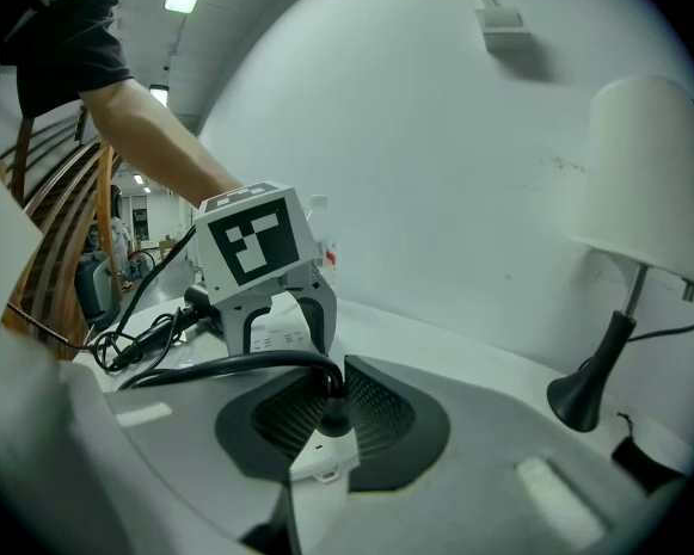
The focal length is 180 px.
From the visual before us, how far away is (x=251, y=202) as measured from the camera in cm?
9.8

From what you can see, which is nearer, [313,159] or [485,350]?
[485,350]

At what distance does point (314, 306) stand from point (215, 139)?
5.857 feet

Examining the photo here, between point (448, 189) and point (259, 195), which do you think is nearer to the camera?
point (259, 195)

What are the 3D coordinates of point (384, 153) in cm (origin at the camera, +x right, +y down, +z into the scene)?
(7.6, -24.8, 31.4)

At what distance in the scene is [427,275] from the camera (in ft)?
1.061

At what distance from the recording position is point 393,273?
366 millimetres

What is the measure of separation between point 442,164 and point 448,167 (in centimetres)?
1.2

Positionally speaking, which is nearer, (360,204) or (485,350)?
(485,350)

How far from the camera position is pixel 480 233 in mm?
250

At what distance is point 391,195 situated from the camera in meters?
0.330

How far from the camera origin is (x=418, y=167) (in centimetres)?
28.3

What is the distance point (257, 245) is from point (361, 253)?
30.9cm

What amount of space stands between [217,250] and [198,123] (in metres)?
3.614

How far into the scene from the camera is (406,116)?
0.263m

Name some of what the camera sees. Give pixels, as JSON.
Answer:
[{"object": "plug", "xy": [321, 448]}]

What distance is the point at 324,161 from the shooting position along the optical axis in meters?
0.412

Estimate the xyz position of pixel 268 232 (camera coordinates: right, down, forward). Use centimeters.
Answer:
(-5.3, -3.1, 11.4)
